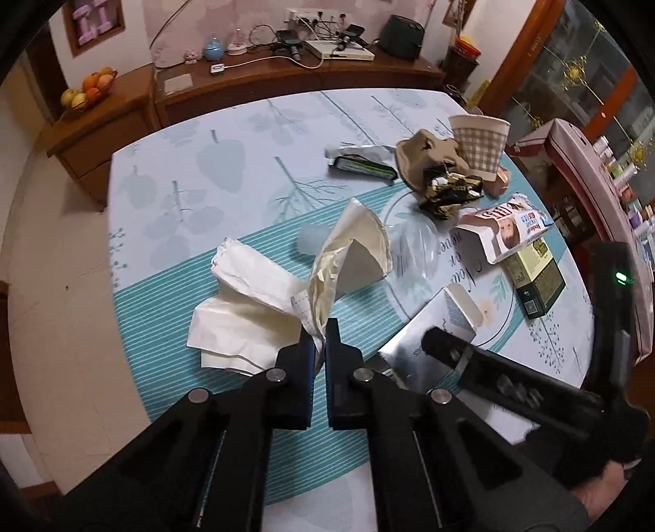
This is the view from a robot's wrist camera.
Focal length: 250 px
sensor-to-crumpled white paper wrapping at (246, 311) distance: 13.8 cm
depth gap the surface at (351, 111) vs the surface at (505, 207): 9.1 cm
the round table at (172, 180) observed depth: 23.5 cm
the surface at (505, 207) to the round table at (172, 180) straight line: 38.6 cm
